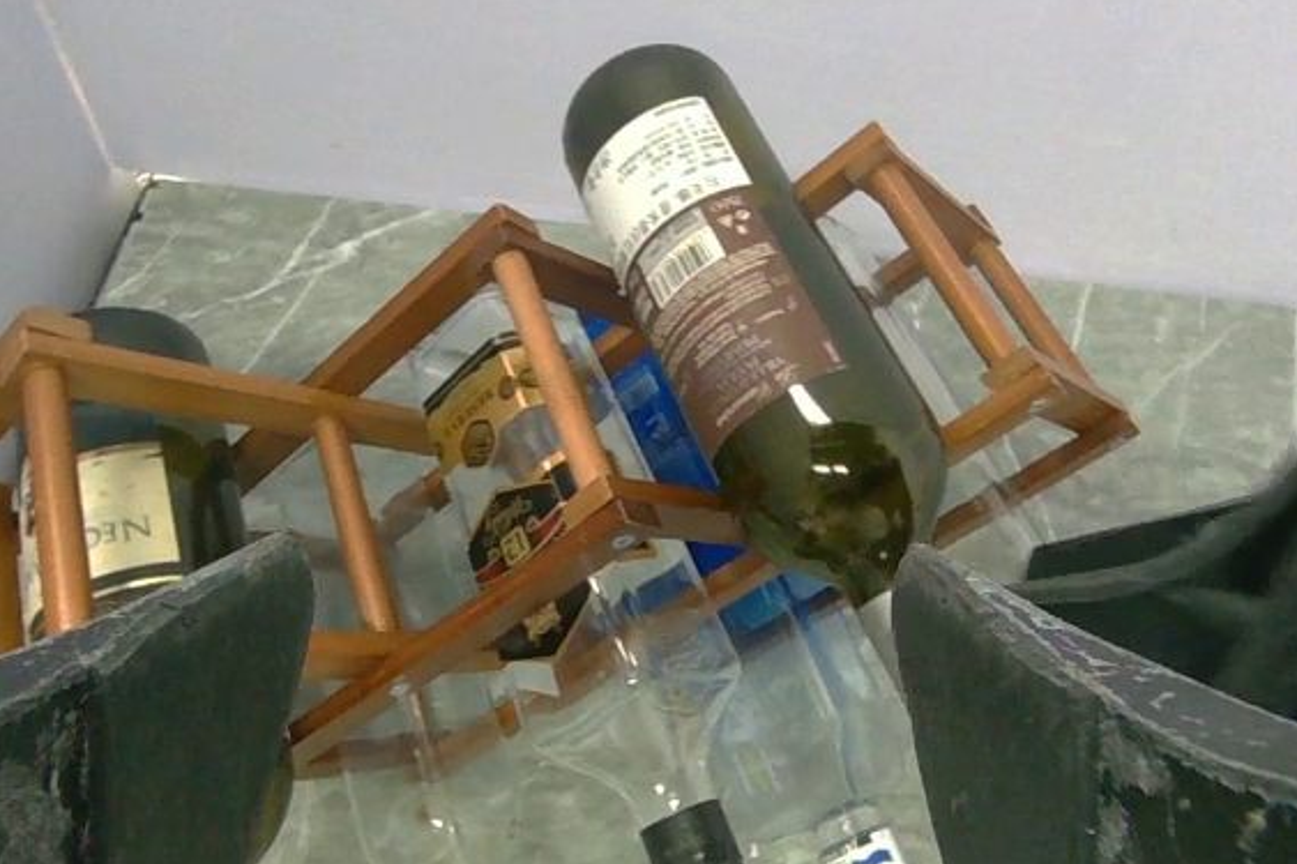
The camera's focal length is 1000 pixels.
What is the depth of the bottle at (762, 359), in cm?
32.4
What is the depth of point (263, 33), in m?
0.571
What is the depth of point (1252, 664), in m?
0.171
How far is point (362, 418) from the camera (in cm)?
40.0
